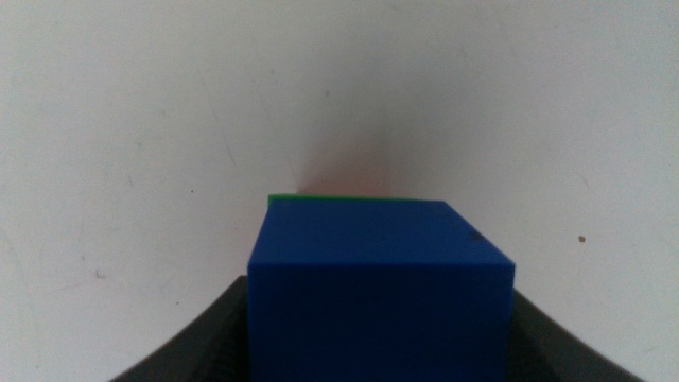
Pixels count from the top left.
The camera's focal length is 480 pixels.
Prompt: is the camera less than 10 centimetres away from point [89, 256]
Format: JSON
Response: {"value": false}

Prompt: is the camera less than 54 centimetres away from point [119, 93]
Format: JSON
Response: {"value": true}

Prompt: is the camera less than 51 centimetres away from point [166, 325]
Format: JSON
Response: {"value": true}

